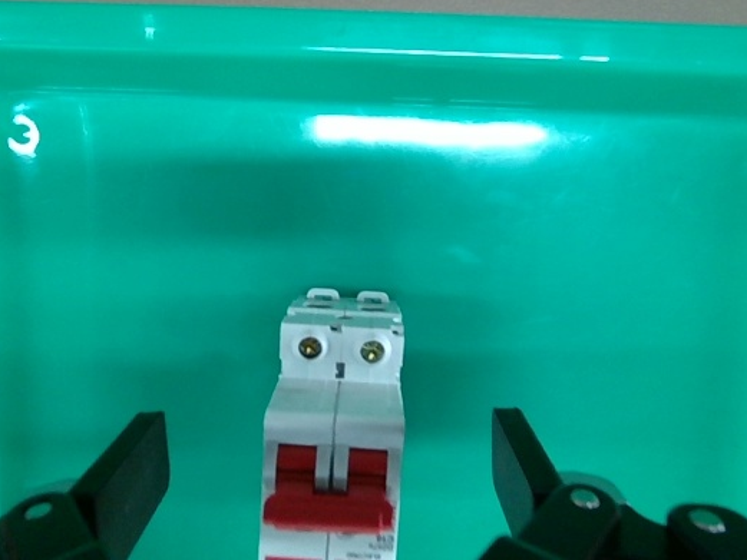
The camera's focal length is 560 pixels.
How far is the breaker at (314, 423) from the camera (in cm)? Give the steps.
True size ≈ 3.6 cm
Opposite edges: (264, 422), (403, 427)
Apparent size = √((403 − 264)² + (427 − 422)²) = 139 px
Depth = focal length × true size / apparent size = 560 × 3.6 / 139 = 14.5 cm
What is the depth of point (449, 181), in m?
0.196
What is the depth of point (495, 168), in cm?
19.5
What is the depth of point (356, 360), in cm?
15.9
